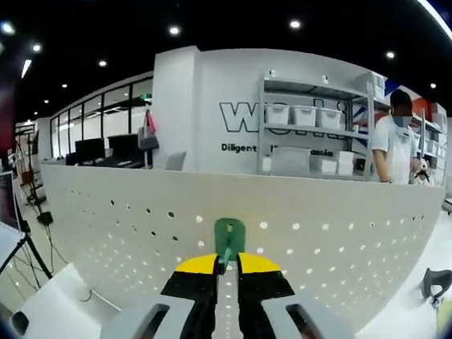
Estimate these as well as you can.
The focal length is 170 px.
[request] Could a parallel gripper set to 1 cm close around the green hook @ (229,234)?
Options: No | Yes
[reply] No
